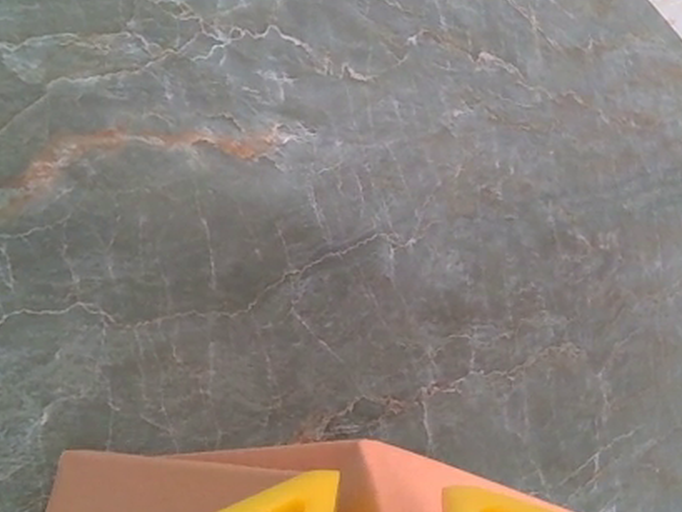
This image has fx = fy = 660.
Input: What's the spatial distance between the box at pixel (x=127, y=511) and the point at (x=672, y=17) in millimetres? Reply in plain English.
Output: That's roughly 540 millimeters.
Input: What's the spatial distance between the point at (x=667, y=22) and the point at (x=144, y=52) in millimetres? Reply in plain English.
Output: That's roughly 463 millimeters.
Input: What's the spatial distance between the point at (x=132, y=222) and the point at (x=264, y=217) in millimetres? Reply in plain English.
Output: That's roughly 45 millimeters.
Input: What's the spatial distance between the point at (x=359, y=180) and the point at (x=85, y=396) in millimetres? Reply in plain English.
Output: That's roughly 125 millimeters.
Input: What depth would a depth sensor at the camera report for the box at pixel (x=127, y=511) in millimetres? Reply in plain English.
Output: Close to 132 millimeters.
